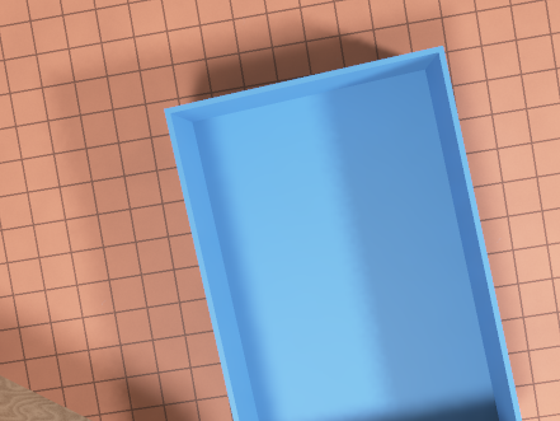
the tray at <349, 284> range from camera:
33.7 cm
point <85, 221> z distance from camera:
35.2 cm
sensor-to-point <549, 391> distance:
33.3 cm
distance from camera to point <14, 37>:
35.0 cm
